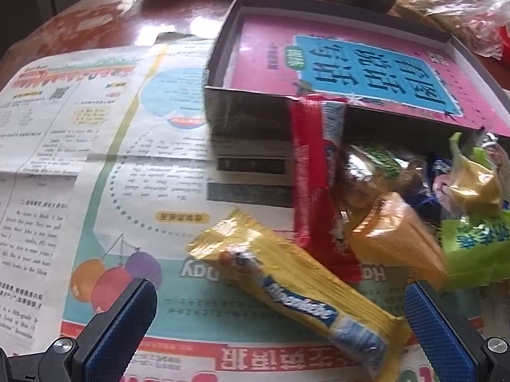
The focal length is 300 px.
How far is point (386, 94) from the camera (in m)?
0.249
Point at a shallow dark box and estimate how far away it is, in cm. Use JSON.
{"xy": [250, 107], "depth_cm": 18.3}
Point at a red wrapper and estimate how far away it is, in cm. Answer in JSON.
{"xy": [318, 184], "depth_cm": 15.0}
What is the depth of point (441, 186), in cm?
17.0
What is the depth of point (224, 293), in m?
0.142
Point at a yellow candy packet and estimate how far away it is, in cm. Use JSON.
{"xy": [303, 295], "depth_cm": 12.9}
